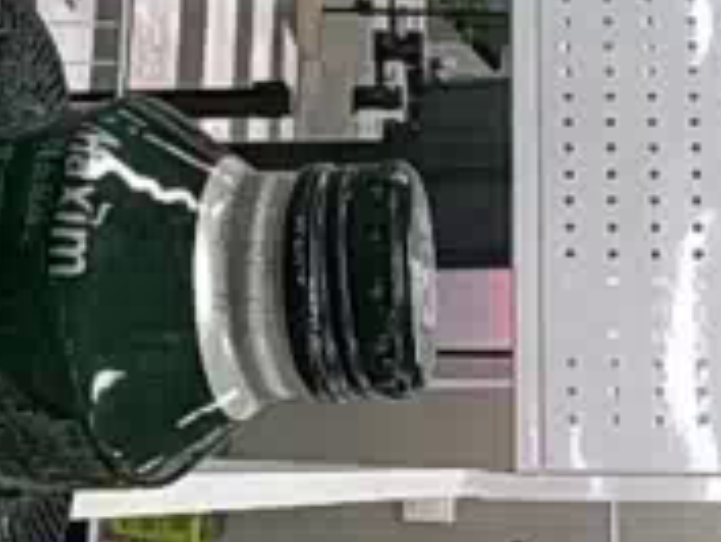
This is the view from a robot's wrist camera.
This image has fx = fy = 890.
### how far away is point (503,535) from the camera in this shot
approx. 2.04 metres

### Give the depth of point (637,238) relative to the camera.
approx. 0.52 metres

### Distance between point (503,535) and point (661,120) please
approx. 1.68 metres

### I'm trying to tell which is farther from the camera, point (661,120) or point (490,116).
point (490,116)

### Give me the range from the camera to point (507,209).
approx. 1.51 metres

### I'd like the distance from the camera to point (446,177).
approx. 1.48 metres

### If I'm looking through this camera, how far away is point (645,103)?
approx. 0.53 metres

